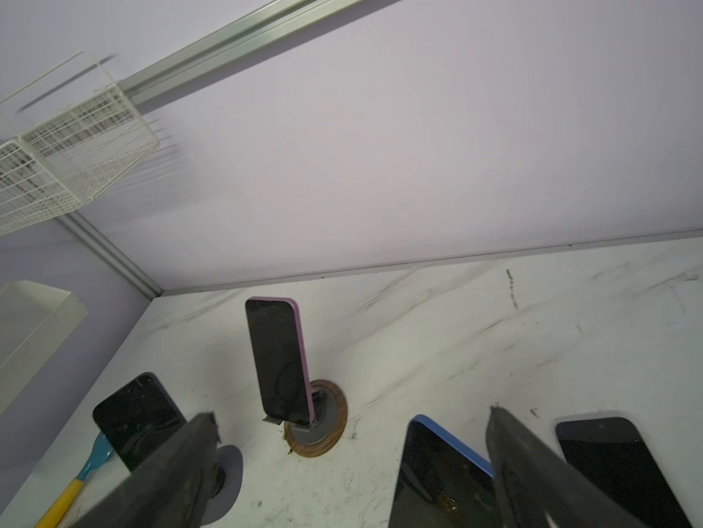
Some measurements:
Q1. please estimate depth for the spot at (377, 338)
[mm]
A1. 466 mm

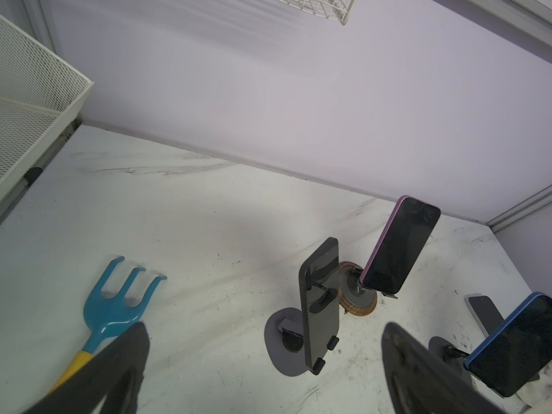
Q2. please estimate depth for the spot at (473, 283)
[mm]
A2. 570 mm

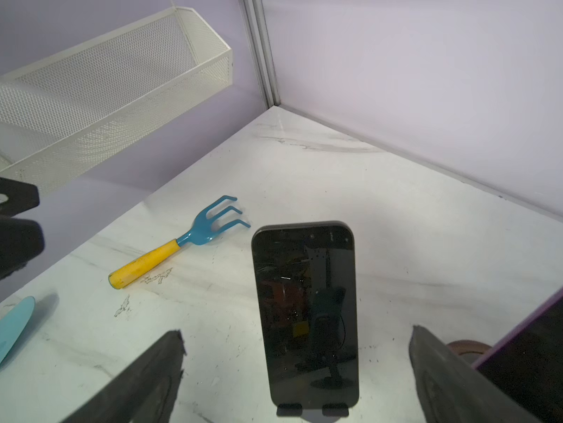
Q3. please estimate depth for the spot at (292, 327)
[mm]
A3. 180 mm

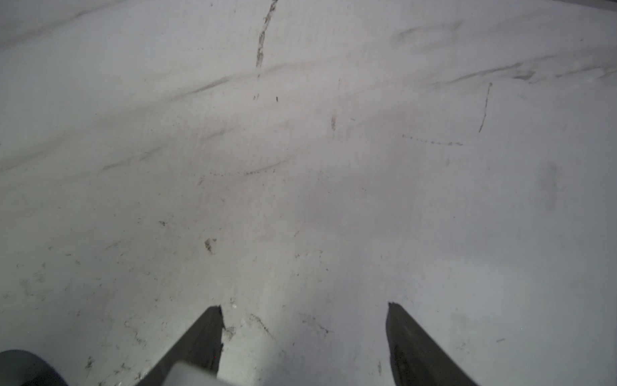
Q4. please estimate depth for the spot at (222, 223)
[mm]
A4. 158 mm

